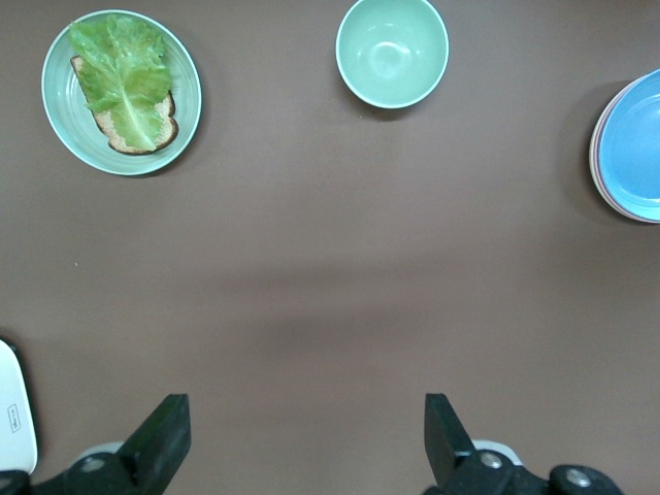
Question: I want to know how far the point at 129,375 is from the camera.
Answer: About 592 millimeters.

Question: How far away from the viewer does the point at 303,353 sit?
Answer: About 588 millimeters.

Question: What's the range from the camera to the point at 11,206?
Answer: About 548 millimeters.

